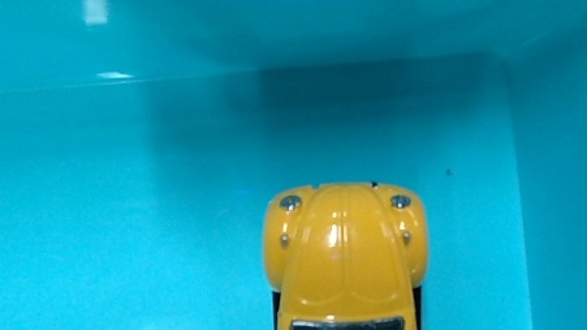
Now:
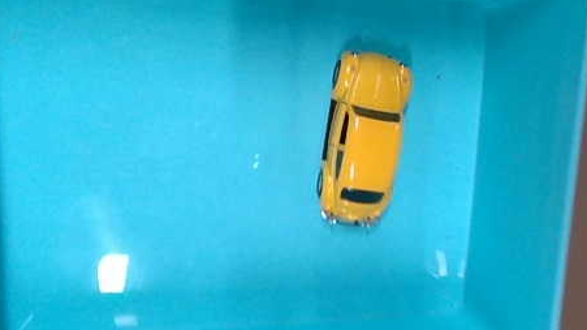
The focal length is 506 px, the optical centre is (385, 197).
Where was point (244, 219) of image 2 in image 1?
out of view
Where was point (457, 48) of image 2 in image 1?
[469, 122]
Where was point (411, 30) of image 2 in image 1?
[395, 110]
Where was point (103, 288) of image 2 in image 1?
out of view
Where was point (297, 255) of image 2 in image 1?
out of view
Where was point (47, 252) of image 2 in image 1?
out of view
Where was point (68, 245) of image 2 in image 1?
out of view
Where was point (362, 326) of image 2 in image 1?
out of view
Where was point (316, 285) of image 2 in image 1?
out of view
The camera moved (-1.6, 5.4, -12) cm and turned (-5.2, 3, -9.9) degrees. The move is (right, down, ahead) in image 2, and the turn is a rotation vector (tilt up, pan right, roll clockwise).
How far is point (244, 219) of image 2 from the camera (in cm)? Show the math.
Same point in image 1: out of view, so can't triangulate
Estimated depth ≈ 32.1 cm
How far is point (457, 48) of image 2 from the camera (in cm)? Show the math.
Same point in image 1: (469, 122)
Lens distortion: small
Without the rotation = (469, 122) rotated by (5.2, -3, 9.9) degrees = (459, 89)
Shift in y = 89 - 48 = 41 px
Pixels from centre = 89 - 197 = -108 px
Depth = (focal length * move down - pixels from centre * move ahead) / shift = (506 * 5.4 - (-108) * (-12)) / 41 = (2732.4 - 1296) / 41 = 1436.4 / 41 = 35.0 cm
